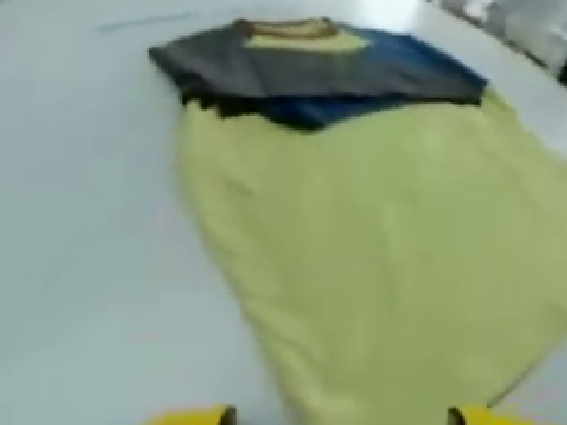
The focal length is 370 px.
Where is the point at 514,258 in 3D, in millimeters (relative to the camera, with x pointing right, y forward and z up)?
(137, 187, -25)

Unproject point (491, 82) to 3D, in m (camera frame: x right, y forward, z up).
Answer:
(0.263, 0.406, 0.181)

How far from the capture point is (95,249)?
6.39 inches

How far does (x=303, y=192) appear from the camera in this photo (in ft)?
0.67

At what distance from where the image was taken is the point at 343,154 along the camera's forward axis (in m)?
0.23

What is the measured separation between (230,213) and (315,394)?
99 millimetres

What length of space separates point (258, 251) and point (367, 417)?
8.8cm

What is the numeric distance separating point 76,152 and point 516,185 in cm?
31.3

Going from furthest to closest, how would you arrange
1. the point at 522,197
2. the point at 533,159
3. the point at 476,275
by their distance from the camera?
1. the point at 533,159
2. the point at 522,197
3. the point at 476,275

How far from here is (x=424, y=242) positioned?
0.19m

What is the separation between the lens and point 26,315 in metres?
0.13

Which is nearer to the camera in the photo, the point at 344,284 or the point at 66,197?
the point at 344,284

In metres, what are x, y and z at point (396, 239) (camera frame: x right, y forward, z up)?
(0.059, 0.186, -0.014)

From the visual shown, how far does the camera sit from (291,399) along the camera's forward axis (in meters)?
0.12

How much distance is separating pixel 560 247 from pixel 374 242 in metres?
0.14

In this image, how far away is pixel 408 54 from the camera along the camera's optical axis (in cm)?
39.2

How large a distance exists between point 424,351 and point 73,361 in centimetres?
14.9

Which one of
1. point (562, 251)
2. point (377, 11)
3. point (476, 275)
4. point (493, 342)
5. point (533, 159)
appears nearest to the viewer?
point (493, 342)

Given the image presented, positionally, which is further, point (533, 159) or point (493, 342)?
point (533, 159)

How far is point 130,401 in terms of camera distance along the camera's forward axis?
116 mm

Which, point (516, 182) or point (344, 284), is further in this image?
point (516, 182)

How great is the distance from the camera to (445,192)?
0.720ft

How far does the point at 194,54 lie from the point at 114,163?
16.2 cm
